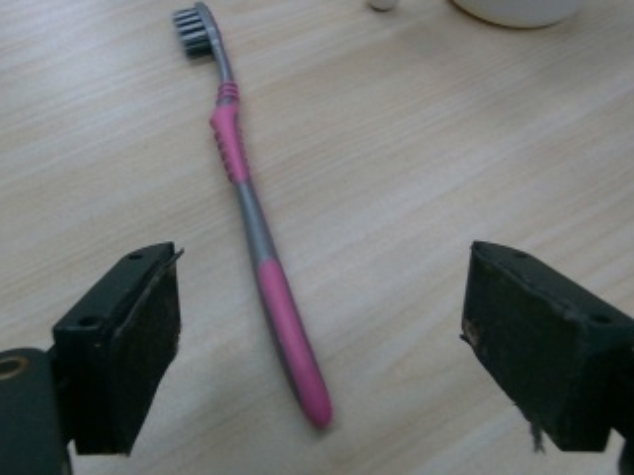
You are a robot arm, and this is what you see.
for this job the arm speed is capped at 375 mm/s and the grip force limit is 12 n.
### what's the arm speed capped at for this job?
the arm speed is capped at 375 mm/s.

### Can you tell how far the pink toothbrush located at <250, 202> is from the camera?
That's 0.146 metres.

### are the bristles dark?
yes, they're dark

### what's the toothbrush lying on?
the toothbrush is lying on a light wood-grain surface.

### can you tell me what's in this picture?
a pink and grey toothbrush lies on a pale wood-grain surface between two black gripper fingers, with parts of two whitish objects at the top edge.

